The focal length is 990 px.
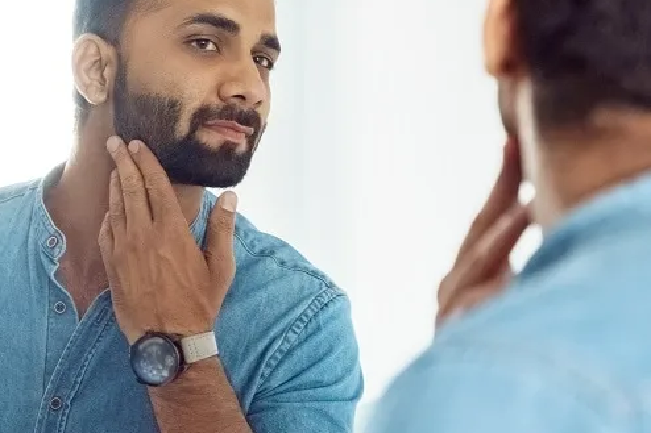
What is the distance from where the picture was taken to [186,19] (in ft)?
3.55

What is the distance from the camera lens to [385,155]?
1648 millimetres

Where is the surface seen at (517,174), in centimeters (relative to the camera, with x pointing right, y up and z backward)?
(14, 3, -71)

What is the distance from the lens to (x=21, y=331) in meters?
1.08

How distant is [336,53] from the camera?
5.43ft

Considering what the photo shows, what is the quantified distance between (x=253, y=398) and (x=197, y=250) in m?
0.16

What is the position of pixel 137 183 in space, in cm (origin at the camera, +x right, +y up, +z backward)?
(-20, 3, -104)

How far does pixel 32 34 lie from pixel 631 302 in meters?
1.42

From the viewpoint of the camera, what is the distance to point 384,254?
64.9 inches

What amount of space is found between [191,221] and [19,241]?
20 centimetres

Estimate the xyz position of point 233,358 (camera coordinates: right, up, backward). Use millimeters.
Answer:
(-97, -150, -1048)

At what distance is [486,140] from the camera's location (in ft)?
4.96

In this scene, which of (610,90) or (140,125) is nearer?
(610,90)

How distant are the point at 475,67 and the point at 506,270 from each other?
2.90 feet

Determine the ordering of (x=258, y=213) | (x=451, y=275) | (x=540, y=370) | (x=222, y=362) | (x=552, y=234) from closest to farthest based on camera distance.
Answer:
(x=540, y=370) < (x=552, y=234) < (x=451, y=275) < (x=222, y=362) < (x=258, y=213)

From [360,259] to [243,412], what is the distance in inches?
27.4

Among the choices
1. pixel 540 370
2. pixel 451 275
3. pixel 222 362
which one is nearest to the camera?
pixel 540 370

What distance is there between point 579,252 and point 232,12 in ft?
2.41

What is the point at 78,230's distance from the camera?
1.10 metres

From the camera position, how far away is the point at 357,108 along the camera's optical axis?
65.7 inches

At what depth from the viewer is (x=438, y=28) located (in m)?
1.58

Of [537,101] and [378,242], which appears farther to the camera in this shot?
[378,242]
